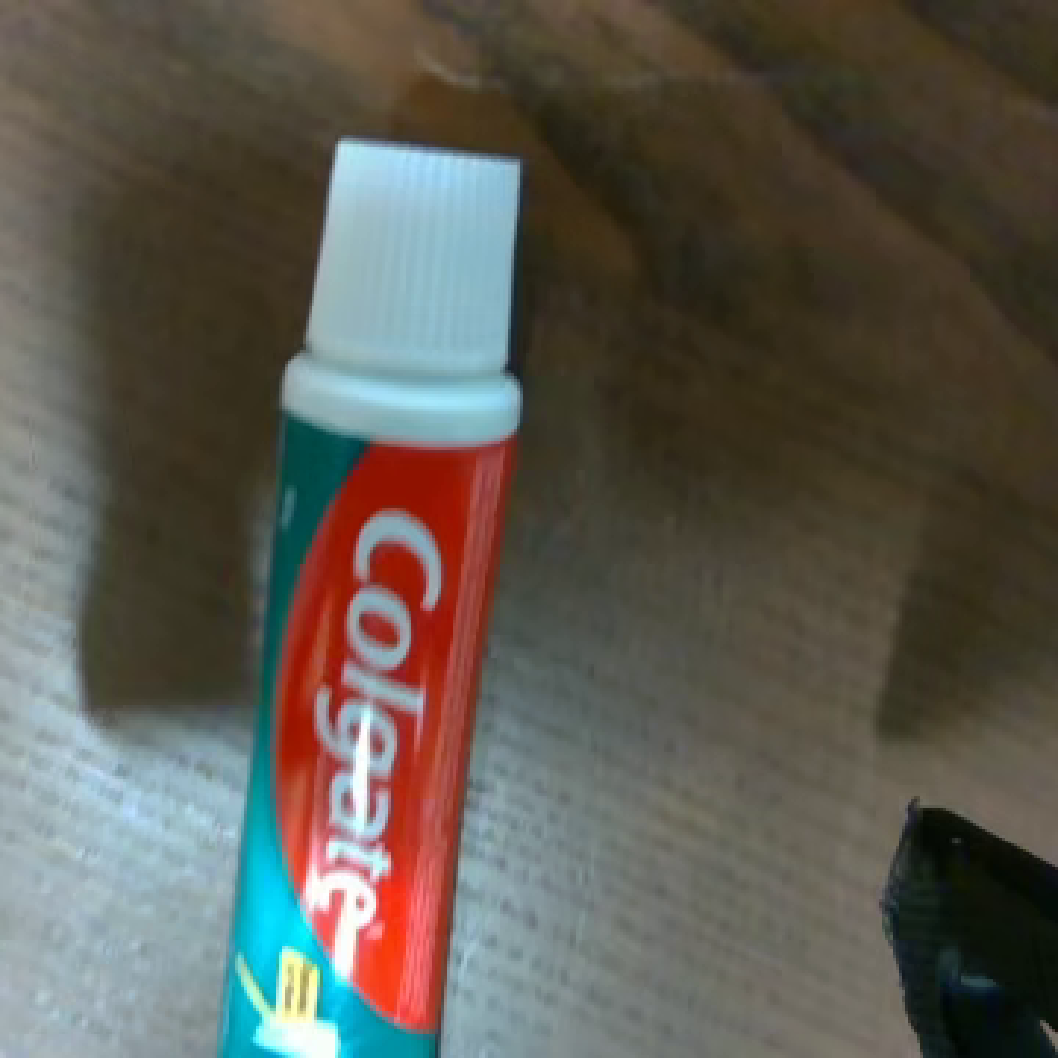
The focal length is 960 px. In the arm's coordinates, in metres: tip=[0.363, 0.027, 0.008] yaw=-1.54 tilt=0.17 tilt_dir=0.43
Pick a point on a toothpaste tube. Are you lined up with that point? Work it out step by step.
Toothpaste tube: pixel (401, 398)
Going straight down, the gripper lands at: (405, 863)
Offset right in the picture ≈ -0.001 m
Offset up in the picture ≈ 0.047 m
Picture right, in the arm's axes = (cos(yaw), sin(yaw)) = (cos(-1.54), sin(-1.54)) = (0.031, -1.000)
Picture up, in the arm's axes = (-sin(yaw), cos(yaw)) = (1.000, 0.031)
Move = offset right × picture right + offset up × picture up = -0.001 × (0.031, -1.000) + 0.047 × (1.000, 0.031) = (0.047, 0.002) m
Goal = tip + move = (0.363, 0.027) + (0.047, 0.002) = (0.410, 0.029) m
Length of the move = √(0.047² + 0.002²) = 0.047 m
Lined up (within 0.02 m)? 0.047 ≥ 0.02, so no
